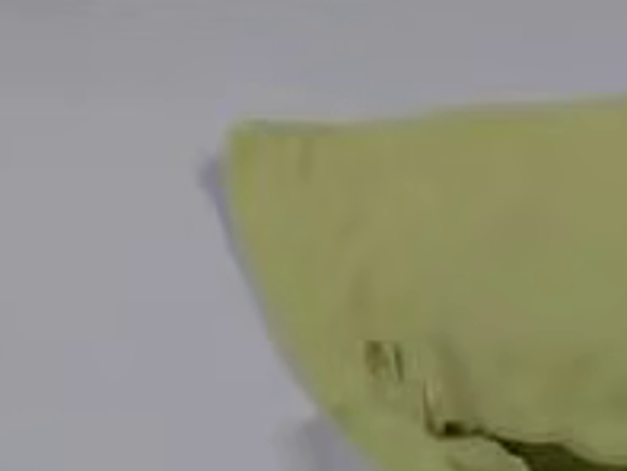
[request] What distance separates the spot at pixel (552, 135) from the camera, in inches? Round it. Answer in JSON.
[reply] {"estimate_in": 16}
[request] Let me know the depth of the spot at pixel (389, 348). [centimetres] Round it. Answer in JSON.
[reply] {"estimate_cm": 30}
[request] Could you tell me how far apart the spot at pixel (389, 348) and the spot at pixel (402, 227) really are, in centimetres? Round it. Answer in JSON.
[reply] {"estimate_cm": 7}
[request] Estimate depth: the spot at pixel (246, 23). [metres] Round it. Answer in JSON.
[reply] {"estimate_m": 0.55}
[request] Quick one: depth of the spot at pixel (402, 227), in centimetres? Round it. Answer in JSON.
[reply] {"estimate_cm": 37}
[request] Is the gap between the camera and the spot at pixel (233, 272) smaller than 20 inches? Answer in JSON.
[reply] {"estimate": true}
